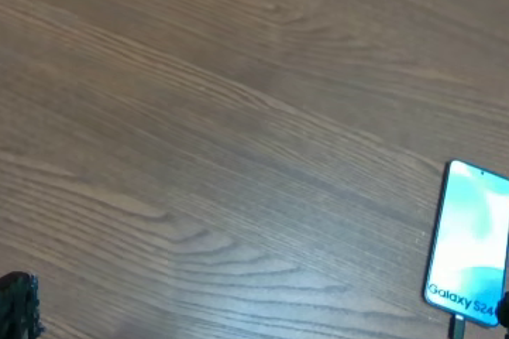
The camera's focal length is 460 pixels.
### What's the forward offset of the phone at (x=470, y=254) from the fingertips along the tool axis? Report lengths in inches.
11.2 inches

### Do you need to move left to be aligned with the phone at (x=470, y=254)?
no

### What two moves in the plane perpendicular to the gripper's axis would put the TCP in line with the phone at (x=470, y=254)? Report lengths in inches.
right 8.2 inches; down 9.1 inches

